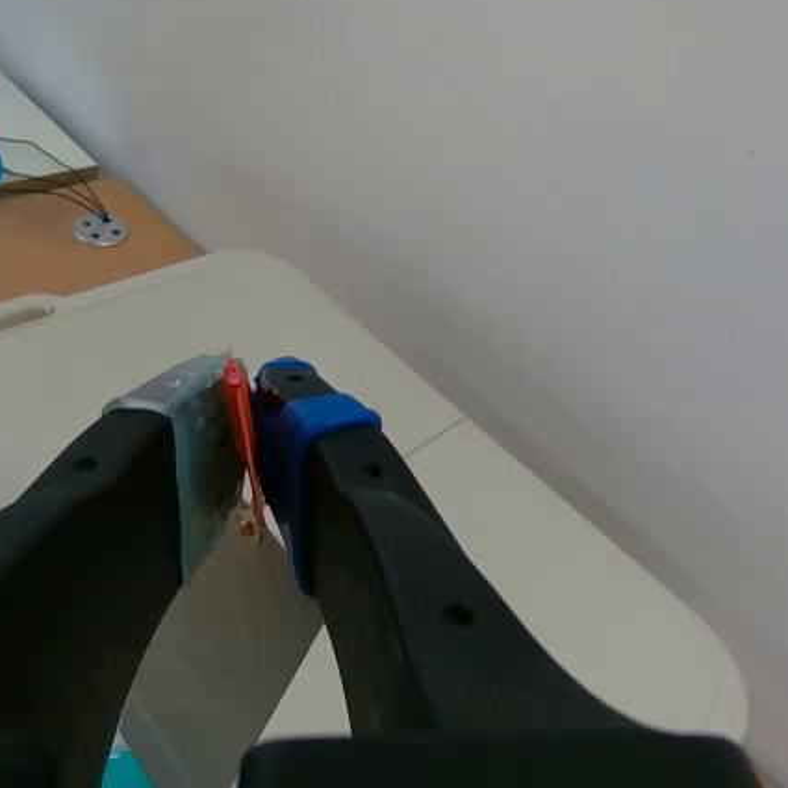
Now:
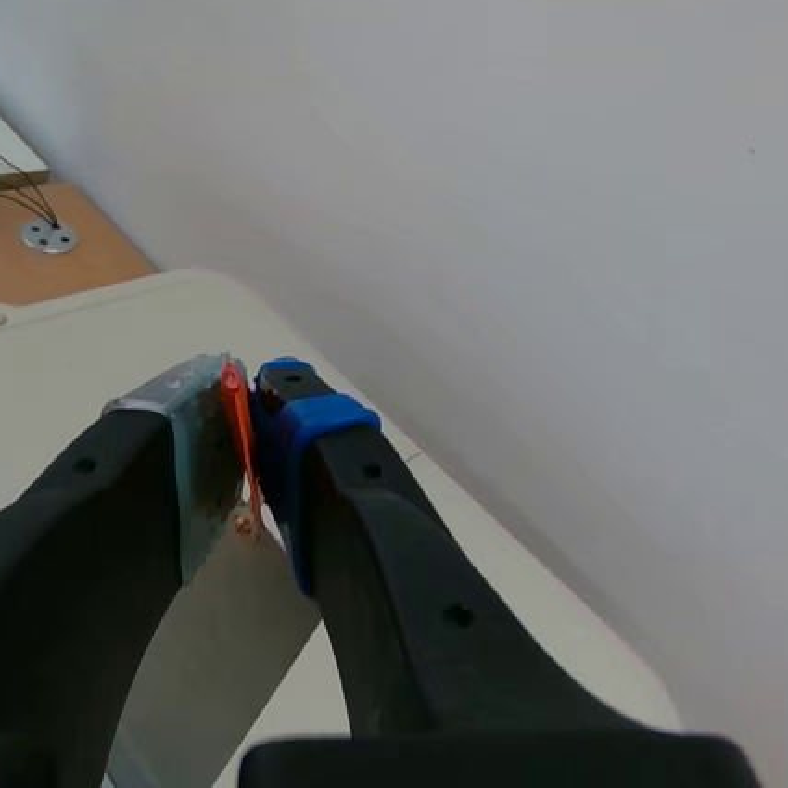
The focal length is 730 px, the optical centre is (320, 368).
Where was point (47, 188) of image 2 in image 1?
[96, 183]
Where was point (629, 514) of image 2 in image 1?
[683, 472]
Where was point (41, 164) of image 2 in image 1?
[90, 160]
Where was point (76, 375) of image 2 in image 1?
[121, 358]
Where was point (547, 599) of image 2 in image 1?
[595, 559]
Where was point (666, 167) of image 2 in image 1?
[701, 111]
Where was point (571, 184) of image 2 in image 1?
[604, 137]
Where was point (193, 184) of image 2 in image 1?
[233, 168]
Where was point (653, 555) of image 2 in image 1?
[710, 513]
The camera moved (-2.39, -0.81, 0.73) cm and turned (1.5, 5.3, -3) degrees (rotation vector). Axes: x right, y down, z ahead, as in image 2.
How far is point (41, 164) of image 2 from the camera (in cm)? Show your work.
In image 1: (90, 160)
Lens distortion: small
With the camera's turn undone = (90, 160) rotated by (-1.5, -5.3, 3) degrees = (27, 160)
Disparity in x = 27 - 41 = -14 px
Pixels from centre = 27 - 320 = -293 px
Depth = (focal length * move right - pixels from centre * move ahead) / disparity = (730 * (-2.39) - (-293) * 0.73) / (-14) = (-1744.7 - (-213.89)) / (-14) = -1530.81 / (-14) = 109.3 cm
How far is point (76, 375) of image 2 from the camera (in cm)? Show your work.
In image 1: (121, 358)
Lens distortion: small
With the camera's turn undone = (121, 358) rotated by (-1.5, -5.3, 3) degrees = (47, 365)
Disparity in x = 47 - 76 = -29 px
Pixels from centre = 47 - 320 = -273 px
Depth = (focal length * move right - pixels from centre * move ahead) / disparity = (730 * (-2.39) - (-273) * 0.73) / (-29) = (-1744.7 - (-199.29)) / (-29) = -1545.41 / (-29) = 53.3 cm
